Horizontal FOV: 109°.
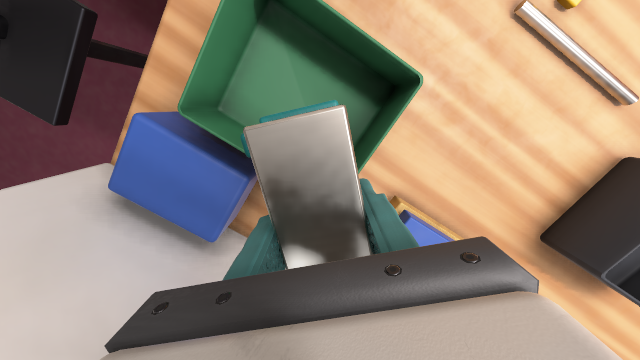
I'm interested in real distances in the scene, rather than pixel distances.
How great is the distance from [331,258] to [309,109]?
0.103 metres

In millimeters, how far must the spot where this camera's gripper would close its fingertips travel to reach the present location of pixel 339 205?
68

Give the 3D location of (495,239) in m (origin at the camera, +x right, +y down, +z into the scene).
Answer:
(0.316, 0.107, 0.413)

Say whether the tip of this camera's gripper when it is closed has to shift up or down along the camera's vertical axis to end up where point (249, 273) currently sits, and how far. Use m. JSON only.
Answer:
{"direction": "down", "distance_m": 0.022}

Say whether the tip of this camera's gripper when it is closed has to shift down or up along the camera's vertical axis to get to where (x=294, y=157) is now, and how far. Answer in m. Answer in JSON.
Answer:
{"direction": "up", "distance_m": 0.027}

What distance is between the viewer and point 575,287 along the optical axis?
17.30 inches

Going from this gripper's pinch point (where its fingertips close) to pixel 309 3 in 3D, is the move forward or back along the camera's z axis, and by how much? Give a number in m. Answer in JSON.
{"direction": "forward", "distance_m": 0.059}

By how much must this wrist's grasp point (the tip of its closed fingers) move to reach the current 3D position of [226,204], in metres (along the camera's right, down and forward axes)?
(-0.129, 0.017, 0.122)

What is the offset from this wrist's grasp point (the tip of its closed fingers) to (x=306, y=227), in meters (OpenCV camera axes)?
(-0.011, 0.009, -0.063)

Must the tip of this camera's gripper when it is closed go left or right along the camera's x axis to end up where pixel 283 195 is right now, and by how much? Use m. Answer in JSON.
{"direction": "left", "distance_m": 0.023}

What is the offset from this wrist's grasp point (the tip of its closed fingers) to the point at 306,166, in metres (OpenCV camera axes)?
(-0.011, -0.023, -0.073)

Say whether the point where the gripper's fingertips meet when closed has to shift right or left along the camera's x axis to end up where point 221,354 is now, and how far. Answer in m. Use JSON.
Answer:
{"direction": "left", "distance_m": 0.026}

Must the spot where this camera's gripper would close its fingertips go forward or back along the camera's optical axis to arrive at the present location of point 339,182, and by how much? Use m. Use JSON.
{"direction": "back", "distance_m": 0.071}

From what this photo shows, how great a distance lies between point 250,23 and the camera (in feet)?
0.986

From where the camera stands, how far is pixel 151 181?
0.300 meters

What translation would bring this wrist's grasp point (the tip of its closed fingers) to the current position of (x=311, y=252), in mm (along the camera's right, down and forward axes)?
(-9, 24, -59)

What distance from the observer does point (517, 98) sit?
341 mm

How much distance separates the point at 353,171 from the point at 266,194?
0.045 m

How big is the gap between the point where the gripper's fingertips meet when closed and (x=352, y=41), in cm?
20.3
